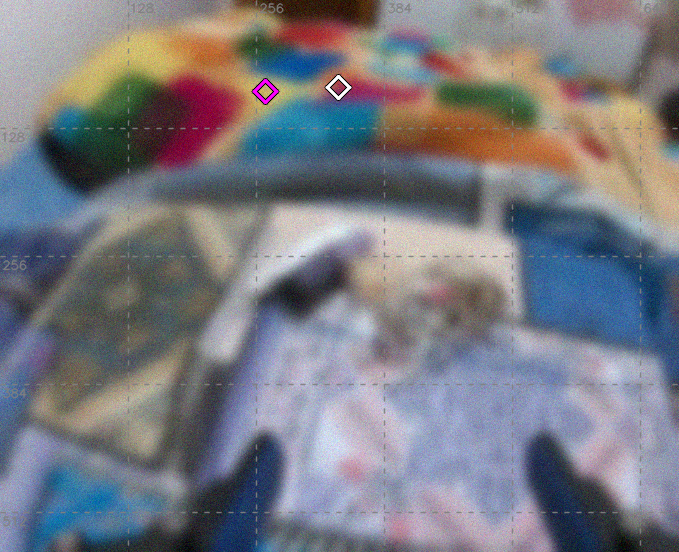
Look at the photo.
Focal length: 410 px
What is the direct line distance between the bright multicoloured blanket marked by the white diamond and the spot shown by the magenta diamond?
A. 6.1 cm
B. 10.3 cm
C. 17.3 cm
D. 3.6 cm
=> B. 10.3 cm
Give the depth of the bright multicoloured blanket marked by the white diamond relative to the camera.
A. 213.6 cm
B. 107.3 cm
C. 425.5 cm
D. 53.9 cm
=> D. 53.9 cm
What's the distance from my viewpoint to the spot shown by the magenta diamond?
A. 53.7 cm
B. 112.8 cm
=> A. 53.7 cm
